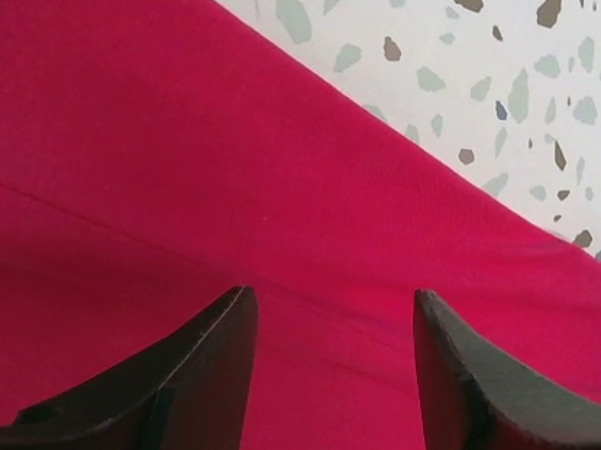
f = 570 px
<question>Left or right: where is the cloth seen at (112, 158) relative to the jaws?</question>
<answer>left</answer>
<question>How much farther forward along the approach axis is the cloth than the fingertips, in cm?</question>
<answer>approximately 5 cm</answer>
